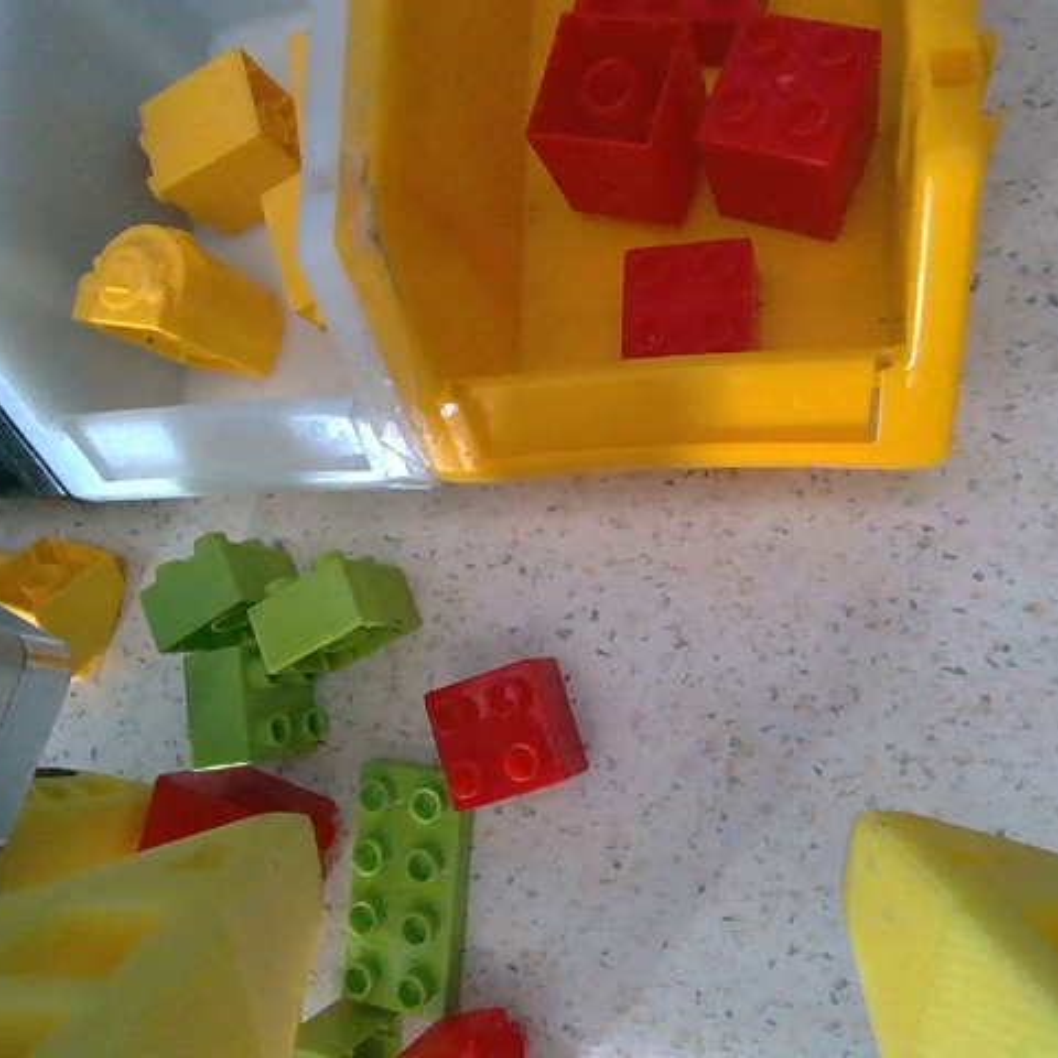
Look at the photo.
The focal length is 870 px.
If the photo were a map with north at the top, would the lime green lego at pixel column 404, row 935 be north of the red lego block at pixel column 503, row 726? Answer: No
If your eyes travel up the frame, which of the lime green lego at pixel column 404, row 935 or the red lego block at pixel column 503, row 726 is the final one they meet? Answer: The red lego block
